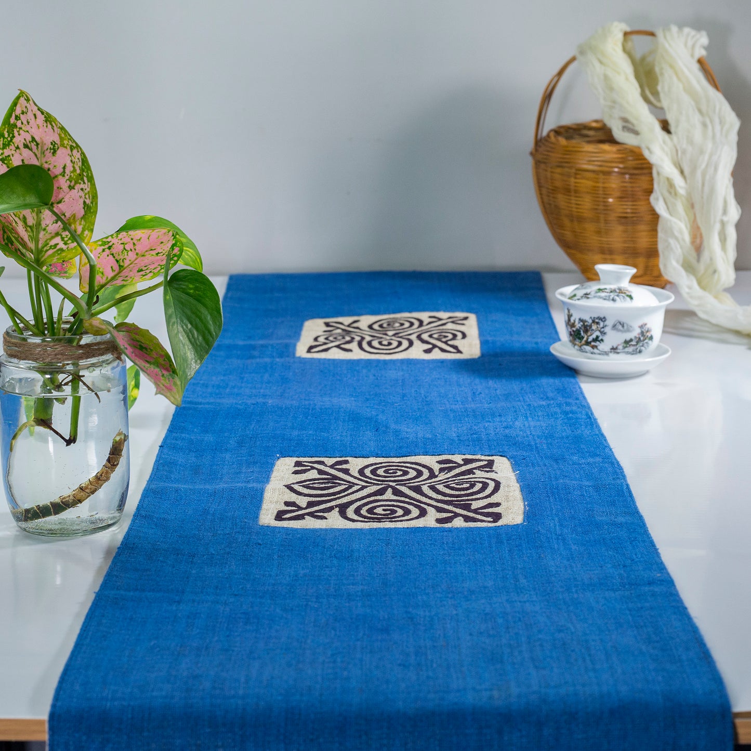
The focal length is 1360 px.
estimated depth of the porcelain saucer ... 4ft
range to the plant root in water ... 3ft
